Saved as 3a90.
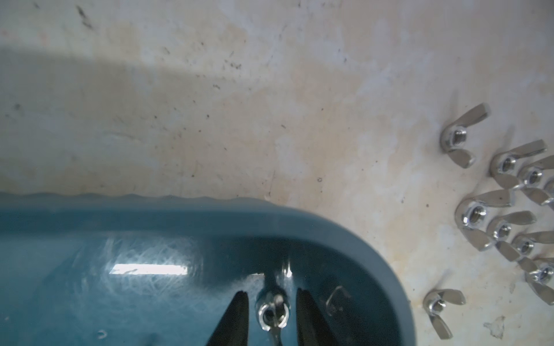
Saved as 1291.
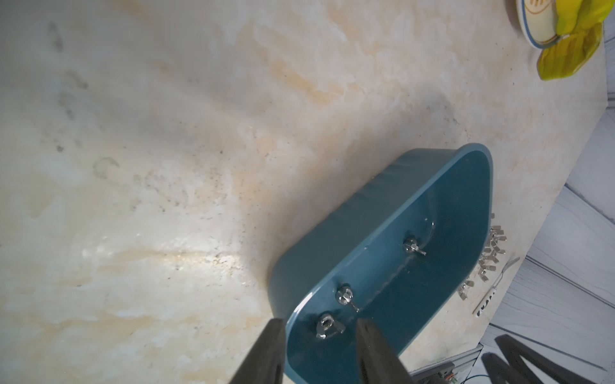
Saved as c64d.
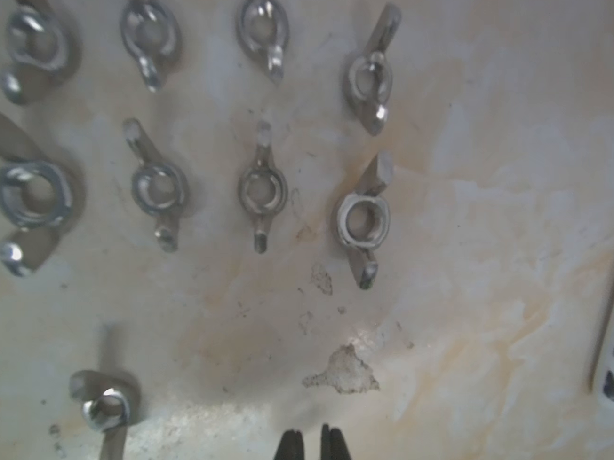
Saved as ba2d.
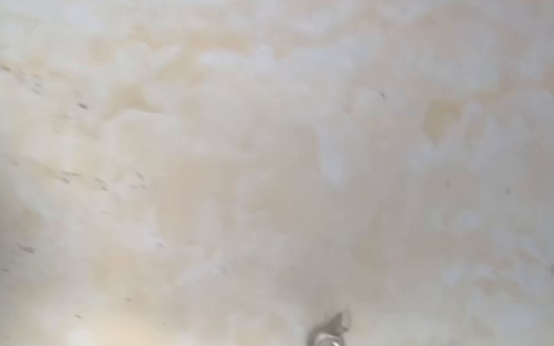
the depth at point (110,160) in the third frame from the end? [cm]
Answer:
Roughly 11.9 cm.
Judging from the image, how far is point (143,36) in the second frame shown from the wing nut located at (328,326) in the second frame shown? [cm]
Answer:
Roughly 27.1 cm.
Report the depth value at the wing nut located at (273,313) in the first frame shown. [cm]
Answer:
Roughly 10.7 cm.
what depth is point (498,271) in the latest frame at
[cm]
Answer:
Roughly 20.0 cm.
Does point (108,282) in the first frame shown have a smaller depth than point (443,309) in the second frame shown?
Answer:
Yes.
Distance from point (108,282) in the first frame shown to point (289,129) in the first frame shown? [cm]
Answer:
Roughly 11.6 cm.
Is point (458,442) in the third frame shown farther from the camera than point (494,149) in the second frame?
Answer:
No.
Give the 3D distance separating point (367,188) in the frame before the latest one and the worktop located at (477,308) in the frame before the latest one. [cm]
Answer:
Roughly 6.7 cm.
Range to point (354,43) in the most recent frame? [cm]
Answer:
Roughly 20.1 cm.
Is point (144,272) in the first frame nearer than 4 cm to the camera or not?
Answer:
No.
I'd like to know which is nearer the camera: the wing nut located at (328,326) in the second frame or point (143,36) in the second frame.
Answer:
Point (143,36) in the second frame.
